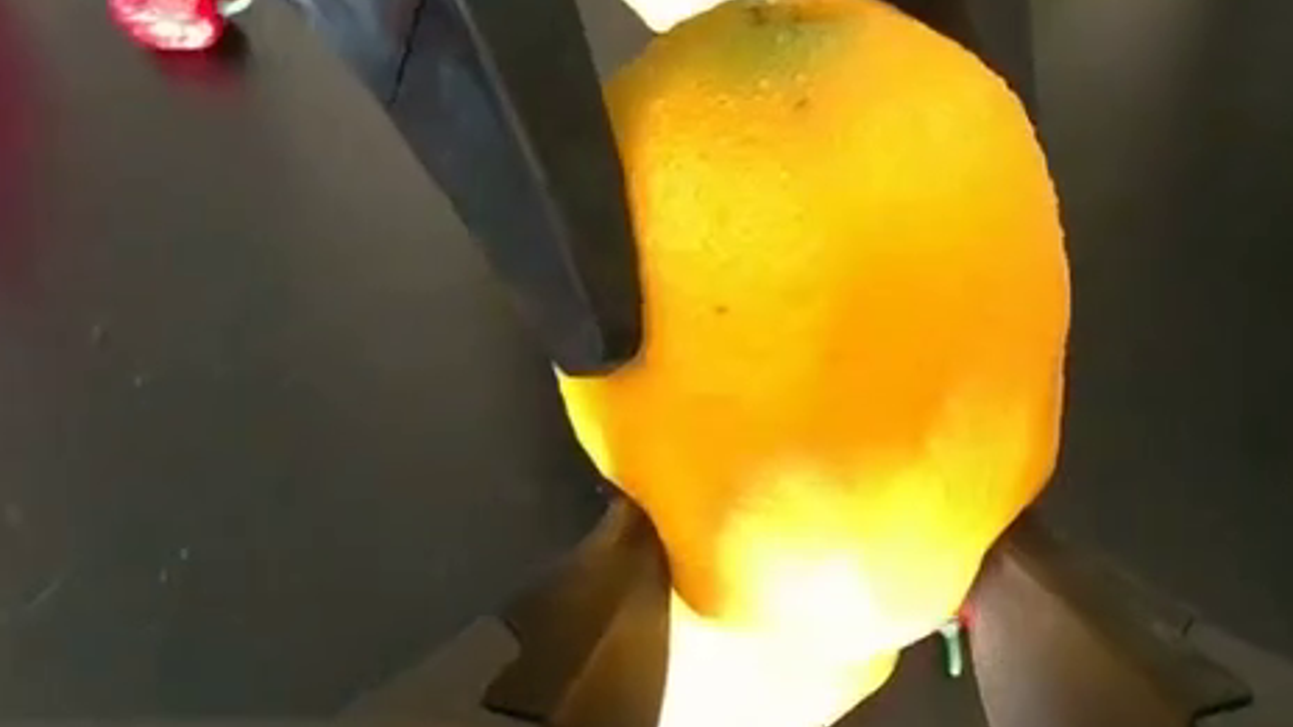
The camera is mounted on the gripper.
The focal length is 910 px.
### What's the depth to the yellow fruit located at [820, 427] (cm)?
About 8.7 cm

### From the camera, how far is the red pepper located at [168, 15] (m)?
About 0.331 m

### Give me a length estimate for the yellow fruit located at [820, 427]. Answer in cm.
About 7.0 cm

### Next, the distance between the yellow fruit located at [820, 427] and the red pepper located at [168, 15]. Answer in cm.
About 35.8 cm

